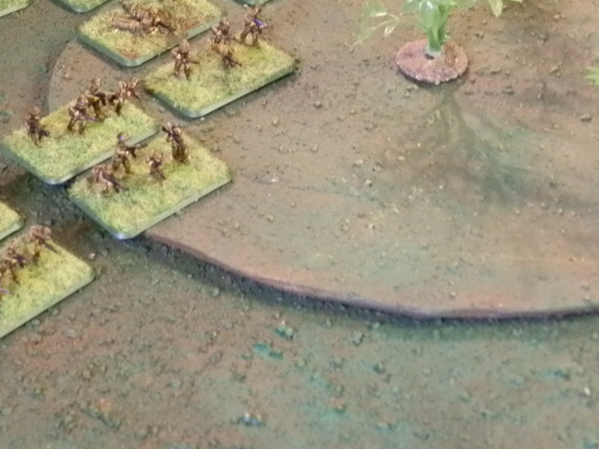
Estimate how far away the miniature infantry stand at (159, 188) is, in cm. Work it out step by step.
Edge pixels: (86, 214), (204, 147)
Actual span: about 4.6 cm
Apparent span = sqrt((204 - 86)^2 + (214 - 147)^2) = 136 px
Focal length: about 2330 px
Distance from the camera = focal length * actual span / apparent span = 2330 * 4.6 / 136 = 78.8 cm
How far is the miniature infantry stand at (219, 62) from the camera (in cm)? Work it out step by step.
Edge pixels: (145, 87), (266, 27)
Actual span: about 4.9 cm
Apparent span = sqrt((266 - 145)^2 + (87 - 27)^2) = 135 px
Distance from the camera = focal length * actual span / apparent span = 2330 * 4.9 / 135 = 84.6 cm
